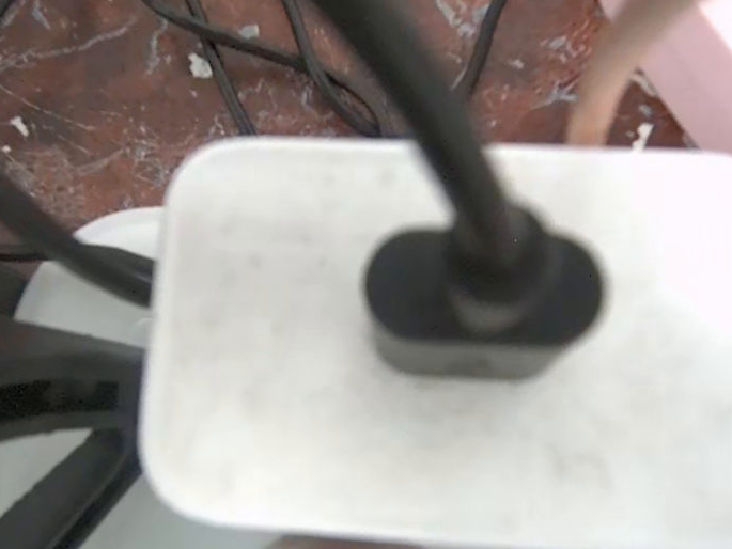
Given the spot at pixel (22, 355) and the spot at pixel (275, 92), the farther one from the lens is the spot at pixel (275, 92).
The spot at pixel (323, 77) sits 15.4 centimetres from the camera.
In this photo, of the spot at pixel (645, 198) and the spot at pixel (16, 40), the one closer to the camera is the spot at pixel (645, 198).
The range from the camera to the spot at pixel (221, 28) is 16.1 centimetres.
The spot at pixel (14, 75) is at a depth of 16.1 centimetres.
